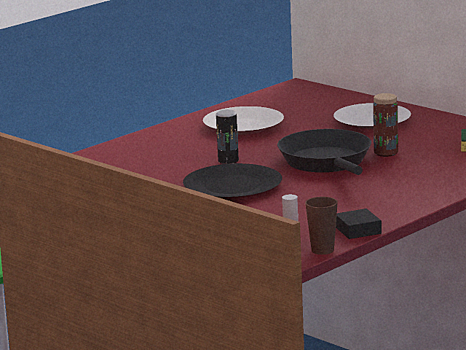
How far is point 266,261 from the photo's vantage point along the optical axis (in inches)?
151.03

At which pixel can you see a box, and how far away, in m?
(358, 223), 3.976 m

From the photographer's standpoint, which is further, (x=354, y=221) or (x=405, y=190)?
(x=405, y=190)

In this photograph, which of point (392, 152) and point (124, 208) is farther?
point (392, 152)

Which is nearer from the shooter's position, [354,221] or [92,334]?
[354,221]

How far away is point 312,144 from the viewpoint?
4.588 metres

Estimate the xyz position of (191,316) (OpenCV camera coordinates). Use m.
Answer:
(-0.097, 0.326, 4.071)

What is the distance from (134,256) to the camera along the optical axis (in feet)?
13.654

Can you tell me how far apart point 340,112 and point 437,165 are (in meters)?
0.479

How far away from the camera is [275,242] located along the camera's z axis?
3.800 meters

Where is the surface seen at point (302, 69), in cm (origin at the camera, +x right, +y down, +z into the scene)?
(20.5, -31.0, 519.4)

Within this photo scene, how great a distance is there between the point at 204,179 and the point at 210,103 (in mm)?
3500

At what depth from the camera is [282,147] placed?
4.516m

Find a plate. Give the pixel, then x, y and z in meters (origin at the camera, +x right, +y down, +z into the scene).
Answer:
[233, 179], at (0.001, 0.012, 4.379)

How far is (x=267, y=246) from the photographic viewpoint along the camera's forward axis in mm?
3821

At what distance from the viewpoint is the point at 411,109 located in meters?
4.877

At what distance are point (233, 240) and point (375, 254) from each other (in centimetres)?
135.7

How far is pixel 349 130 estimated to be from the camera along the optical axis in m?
4.728

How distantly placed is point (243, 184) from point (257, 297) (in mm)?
519
